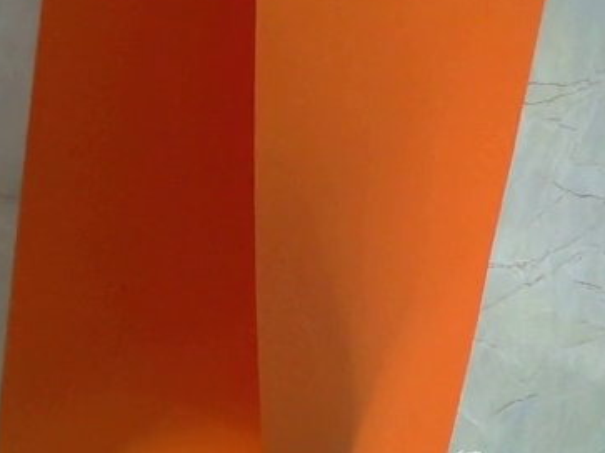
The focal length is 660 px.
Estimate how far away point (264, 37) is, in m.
0.100
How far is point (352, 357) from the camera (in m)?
0.124
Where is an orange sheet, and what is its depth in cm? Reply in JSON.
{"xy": [130, 382], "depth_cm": 9.9}
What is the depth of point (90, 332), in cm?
9.3
